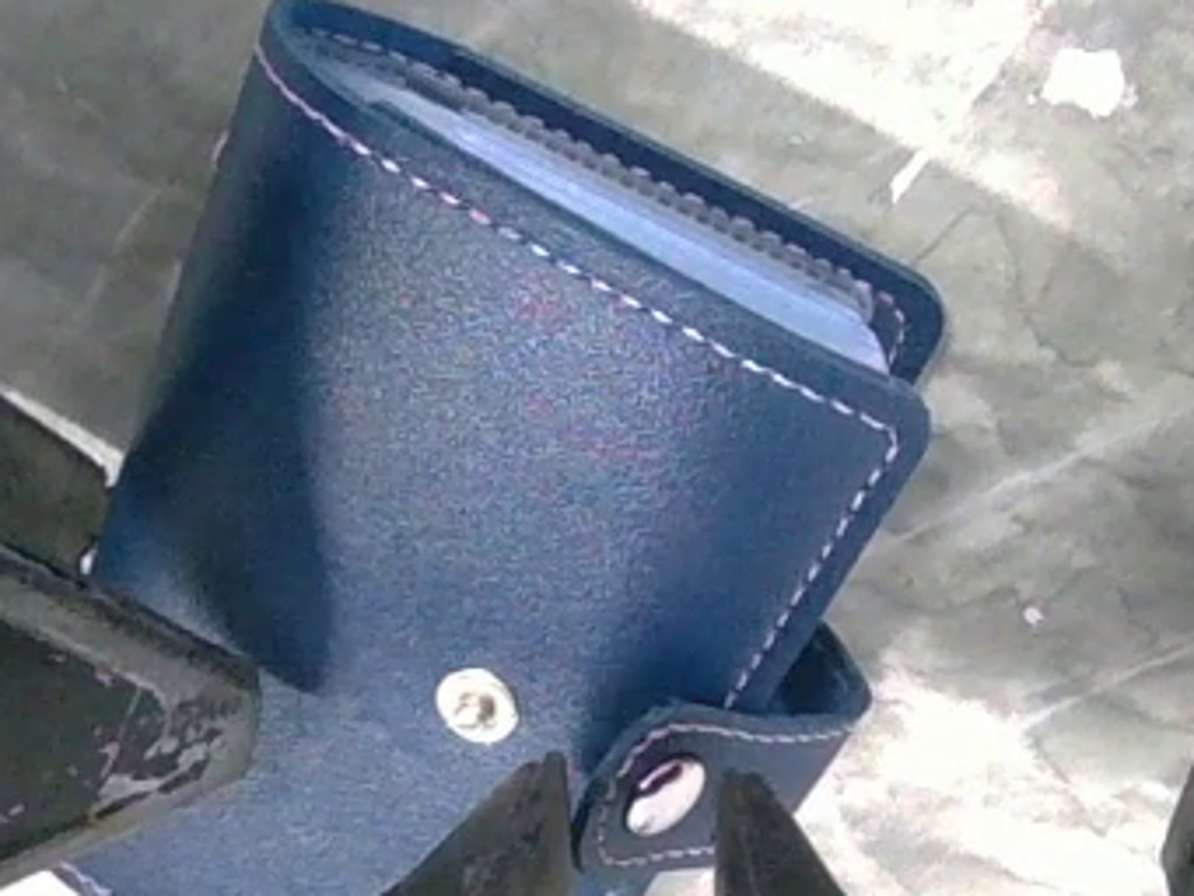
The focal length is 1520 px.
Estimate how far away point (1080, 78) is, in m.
0.149
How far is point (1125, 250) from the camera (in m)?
0.156
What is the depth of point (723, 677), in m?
0.151
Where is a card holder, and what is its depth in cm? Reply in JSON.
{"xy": [526, 453], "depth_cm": 14.2}
